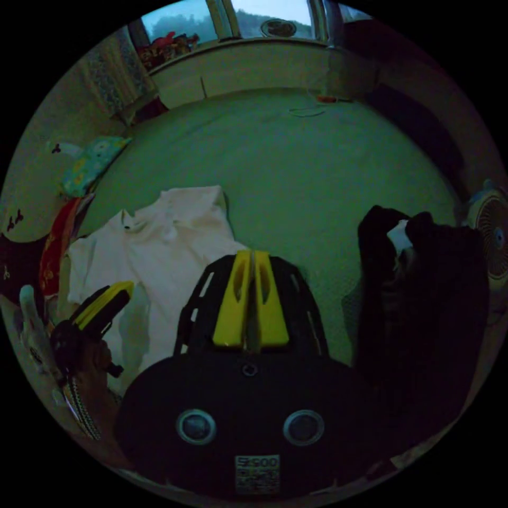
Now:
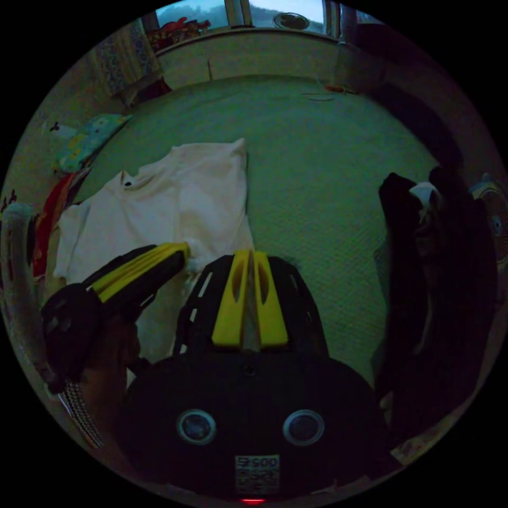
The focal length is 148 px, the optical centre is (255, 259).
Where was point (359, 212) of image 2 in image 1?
[330, 257]
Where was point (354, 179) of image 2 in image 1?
[331, 217]
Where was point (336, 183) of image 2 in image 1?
[310, 225]
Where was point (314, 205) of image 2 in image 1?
[284, 253]
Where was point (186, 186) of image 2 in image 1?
[174, 234]
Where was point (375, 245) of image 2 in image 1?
[345, 290]
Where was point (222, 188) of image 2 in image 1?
[203, 238]
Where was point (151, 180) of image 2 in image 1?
[146, 224]
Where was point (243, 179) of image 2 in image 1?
[221, 230]
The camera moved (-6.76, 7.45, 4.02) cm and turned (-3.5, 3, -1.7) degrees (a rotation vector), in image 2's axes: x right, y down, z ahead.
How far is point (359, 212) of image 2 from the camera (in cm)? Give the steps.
Same point in image 1: (330, 257)
Lens distortion: too large to triangulate
Depth by eye ≈ 24.5 cm
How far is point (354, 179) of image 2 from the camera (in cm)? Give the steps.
Same point in image 1: (331, 217)
Lens distortion: too large to triangulate
Depth by eye ≈ 26.7 cm
